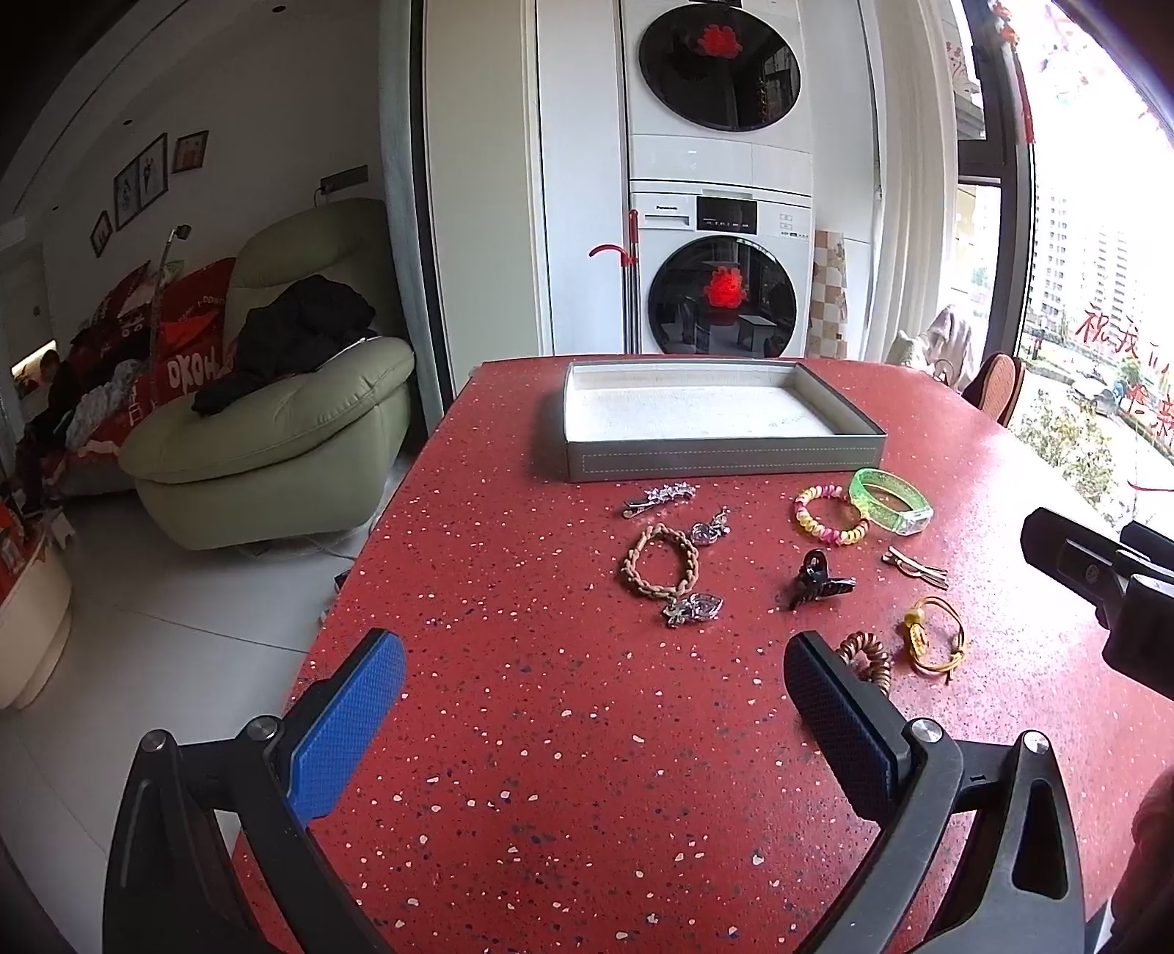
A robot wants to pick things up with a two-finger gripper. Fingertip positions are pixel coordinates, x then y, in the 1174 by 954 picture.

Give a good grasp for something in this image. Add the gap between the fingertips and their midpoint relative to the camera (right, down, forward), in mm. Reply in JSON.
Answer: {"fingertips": [[795, 565], [834, 609]], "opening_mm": 41, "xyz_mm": [135, 52, 248]}

